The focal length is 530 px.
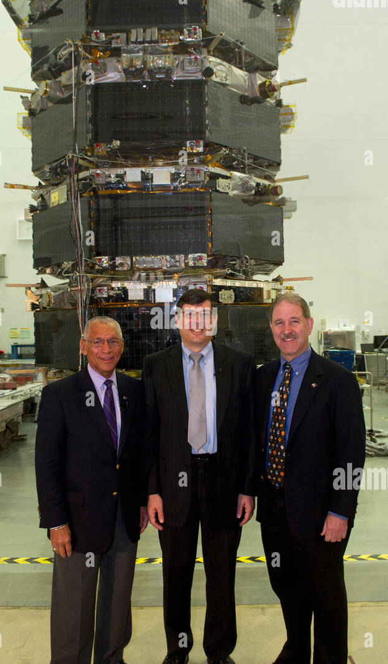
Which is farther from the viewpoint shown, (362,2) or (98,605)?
(362,2)

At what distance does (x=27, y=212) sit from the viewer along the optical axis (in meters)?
5.77

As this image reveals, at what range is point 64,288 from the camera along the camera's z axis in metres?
5.28

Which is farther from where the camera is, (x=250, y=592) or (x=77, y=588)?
(x=250, y=592)

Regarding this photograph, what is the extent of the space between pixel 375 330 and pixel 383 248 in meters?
2.93

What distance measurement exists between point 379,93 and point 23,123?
5.18m

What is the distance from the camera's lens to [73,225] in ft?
16.1

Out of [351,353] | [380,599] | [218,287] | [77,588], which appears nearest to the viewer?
[77,588]

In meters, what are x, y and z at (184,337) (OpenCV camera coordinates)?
(-0.05, 0.03, 2.74)

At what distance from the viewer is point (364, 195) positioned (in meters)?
8.25

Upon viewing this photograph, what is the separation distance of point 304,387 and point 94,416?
1024mm

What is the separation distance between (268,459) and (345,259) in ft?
19.1

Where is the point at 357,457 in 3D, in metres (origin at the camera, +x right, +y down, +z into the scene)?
(0.75, 0.58, 2.46)

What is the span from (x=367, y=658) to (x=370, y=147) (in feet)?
24.5

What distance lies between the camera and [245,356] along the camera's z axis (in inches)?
112

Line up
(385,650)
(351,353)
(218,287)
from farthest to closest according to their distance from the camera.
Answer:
(351,353) → (218,287) → (385,650)

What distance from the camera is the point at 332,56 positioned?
7.98m

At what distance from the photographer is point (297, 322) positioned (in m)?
2.56

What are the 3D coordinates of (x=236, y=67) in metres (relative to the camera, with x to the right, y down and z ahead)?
(0.41, -2.60, 5.33)

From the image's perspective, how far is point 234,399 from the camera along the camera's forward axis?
108 inches

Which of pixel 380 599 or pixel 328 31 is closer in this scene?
pixel 380 599

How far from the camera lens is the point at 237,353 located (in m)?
2.81

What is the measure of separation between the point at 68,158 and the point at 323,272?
4.67 meters
